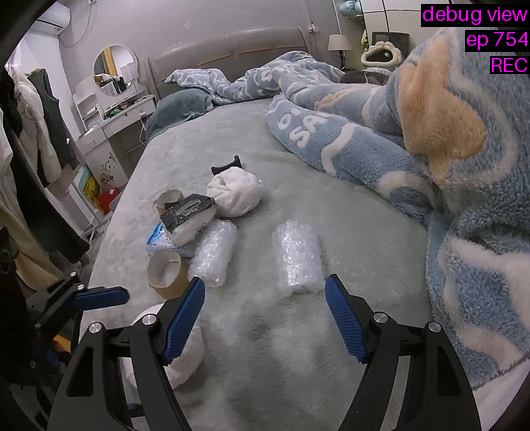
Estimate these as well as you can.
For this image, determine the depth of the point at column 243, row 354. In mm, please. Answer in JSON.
{"answer_mm": 123}

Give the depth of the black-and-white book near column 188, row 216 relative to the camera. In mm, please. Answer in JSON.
{"answer_mm": 179}

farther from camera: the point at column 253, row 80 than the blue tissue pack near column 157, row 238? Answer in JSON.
{"answer": true}

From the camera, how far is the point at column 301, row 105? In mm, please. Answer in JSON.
{"answer_mm": 381}

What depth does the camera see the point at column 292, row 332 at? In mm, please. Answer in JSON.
{"answer_mm": 130}

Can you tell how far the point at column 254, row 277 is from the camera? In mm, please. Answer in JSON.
{"answer_mm": 171}

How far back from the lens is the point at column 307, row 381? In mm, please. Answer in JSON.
{"answer_mm": 100}

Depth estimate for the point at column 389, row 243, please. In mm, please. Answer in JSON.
{"answer_mm": 161}

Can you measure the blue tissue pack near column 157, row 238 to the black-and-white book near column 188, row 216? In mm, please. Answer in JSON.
{"answer_mm": 72}

